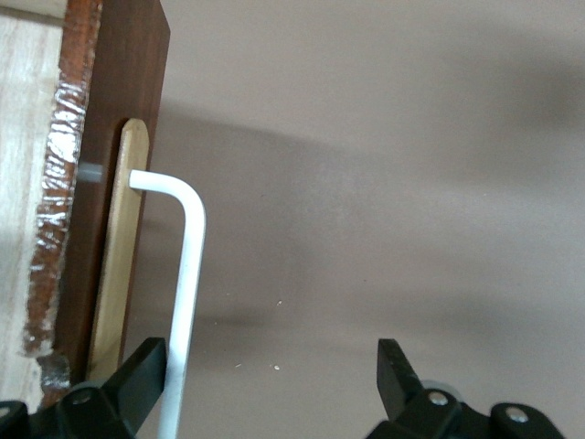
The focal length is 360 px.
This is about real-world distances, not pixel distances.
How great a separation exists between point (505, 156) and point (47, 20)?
357mm

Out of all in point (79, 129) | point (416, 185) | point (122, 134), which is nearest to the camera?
point (79, 129)

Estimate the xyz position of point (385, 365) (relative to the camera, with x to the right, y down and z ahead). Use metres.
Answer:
(0.035, 0.056, 0.138)

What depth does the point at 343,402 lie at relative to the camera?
306mm

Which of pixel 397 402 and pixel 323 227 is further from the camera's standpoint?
pixel 323 227

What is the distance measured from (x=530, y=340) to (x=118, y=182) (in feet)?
1.209

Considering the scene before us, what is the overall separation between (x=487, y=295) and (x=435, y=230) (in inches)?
3.12

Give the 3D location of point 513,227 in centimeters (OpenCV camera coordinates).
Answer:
(20.4, 0.4, 32.9)

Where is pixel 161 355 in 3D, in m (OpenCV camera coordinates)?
(-0.055, 0.054, 0.144)

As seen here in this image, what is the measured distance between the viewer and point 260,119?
0.303 m

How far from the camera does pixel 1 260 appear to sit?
18.2cm

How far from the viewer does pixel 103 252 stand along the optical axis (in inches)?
5.48

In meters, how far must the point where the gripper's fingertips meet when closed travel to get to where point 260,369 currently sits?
0.148

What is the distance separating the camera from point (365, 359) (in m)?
0.309

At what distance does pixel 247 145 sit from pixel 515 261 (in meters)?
0.268

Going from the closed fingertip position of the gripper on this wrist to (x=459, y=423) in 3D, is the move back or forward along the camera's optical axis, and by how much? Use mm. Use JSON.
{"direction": "back", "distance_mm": 67}

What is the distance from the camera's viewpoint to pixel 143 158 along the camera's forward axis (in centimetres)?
15.3

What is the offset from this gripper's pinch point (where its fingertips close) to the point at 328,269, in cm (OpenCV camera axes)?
(3.9, -2.3, 14.3)

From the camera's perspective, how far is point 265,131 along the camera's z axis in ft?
0.993

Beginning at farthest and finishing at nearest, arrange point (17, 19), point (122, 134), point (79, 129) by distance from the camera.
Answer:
1. point (17, 19)
2. point (122, 134)
3. point (79, 129)

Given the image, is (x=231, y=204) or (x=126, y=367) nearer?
(x=126, y=367)

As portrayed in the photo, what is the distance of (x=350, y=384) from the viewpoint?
30.7 cm

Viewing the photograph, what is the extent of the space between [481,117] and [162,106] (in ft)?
0.937

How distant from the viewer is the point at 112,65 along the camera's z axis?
13.0cm

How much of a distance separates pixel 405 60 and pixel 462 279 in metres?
0.205

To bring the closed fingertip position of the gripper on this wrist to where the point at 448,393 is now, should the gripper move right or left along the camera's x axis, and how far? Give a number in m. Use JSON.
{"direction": "right", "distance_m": 0.057}

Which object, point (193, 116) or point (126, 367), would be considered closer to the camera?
point (126, 367)
